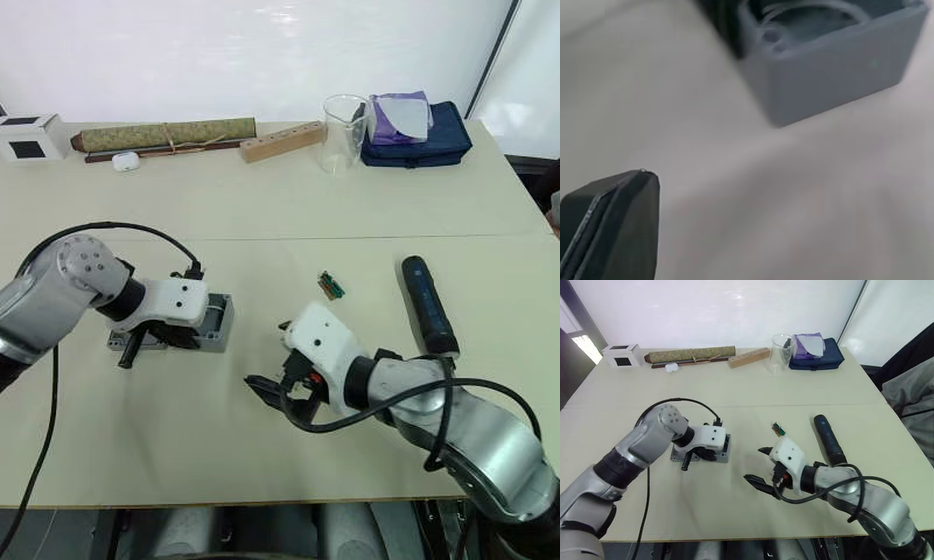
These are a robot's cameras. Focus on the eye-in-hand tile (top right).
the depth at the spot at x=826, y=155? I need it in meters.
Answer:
0.181
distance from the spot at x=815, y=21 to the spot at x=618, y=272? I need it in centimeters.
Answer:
18.9
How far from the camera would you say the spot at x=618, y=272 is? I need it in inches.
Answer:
2.7
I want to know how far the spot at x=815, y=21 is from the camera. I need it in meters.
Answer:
0.229
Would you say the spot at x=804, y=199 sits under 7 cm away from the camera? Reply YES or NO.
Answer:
NO
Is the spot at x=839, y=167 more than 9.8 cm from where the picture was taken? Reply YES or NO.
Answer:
YES
